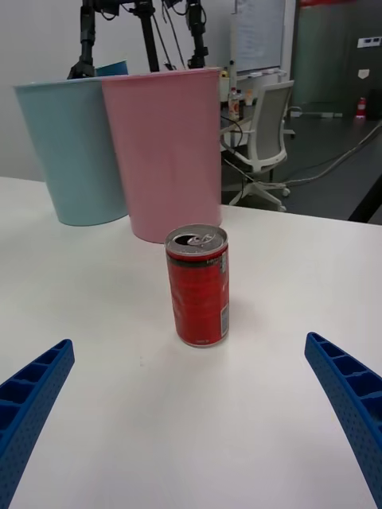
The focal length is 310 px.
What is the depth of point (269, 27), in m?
3.630
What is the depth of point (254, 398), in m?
0.241
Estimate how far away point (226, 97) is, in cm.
269.5
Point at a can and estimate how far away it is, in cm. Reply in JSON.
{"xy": [198, 285], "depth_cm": 25.0}
